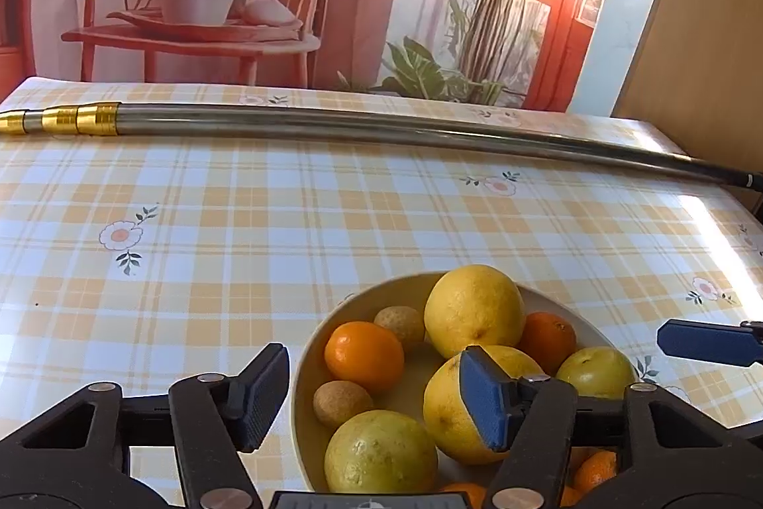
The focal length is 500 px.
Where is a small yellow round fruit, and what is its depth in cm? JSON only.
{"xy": [338, 401], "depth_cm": 21.4}
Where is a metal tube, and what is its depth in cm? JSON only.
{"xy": [91, 119], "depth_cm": 38.6}
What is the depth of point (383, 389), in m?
0.231
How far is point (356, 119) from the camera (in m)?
0.443
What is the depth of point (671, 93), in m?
0.687
